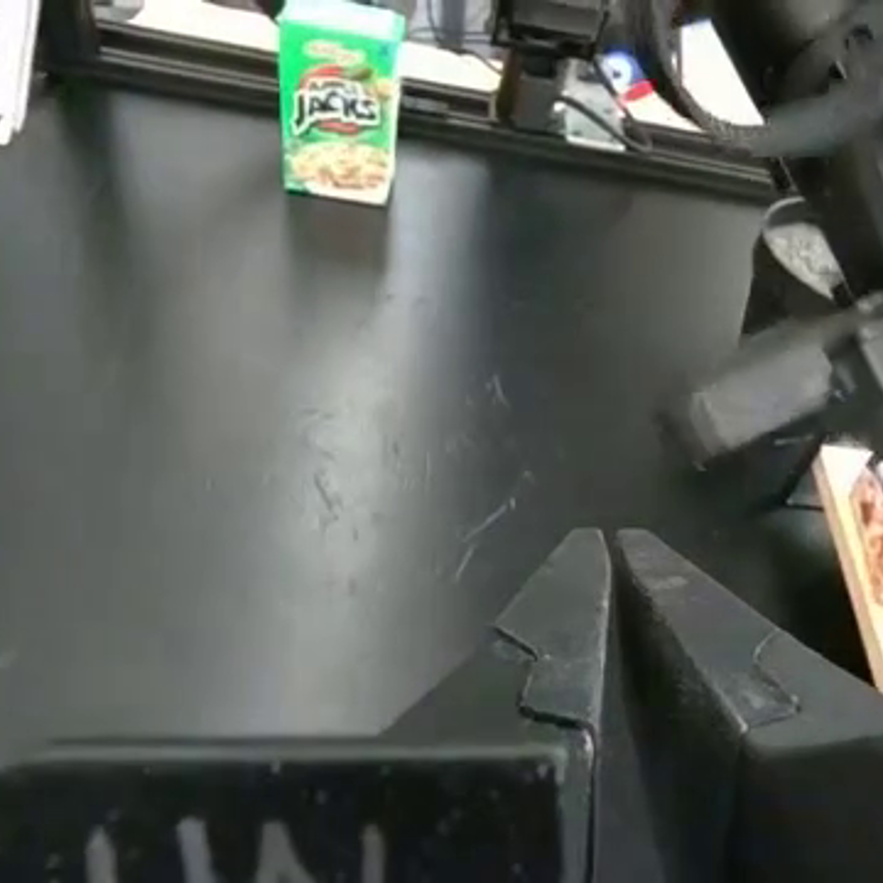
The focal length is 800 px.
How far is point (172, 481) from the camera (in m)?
0.383
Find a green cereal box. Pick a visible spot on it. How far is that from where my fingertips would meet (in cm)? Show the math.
Where the fingertips would meet: at (627, 578), depth ≈ 10.9 cm
Green cereal box: at (339, 50), depth ≈ 51.4 cm
Ahead = object depth - fingertip depth = 51.4 - 10.9 = 40.5 cm
Right of the fingertips ≈ -14.6 cm
Down from the fingertips ≈ -27.2 cm
Distance = sqrt(ahead^2 + right^2 + down^2) = sqrt(40.5^2 + (-14.6)^2 + (-27.2)^2) = 50.9 cm
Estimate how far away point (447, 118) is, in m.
0.664
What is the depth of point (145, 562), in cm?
35.2
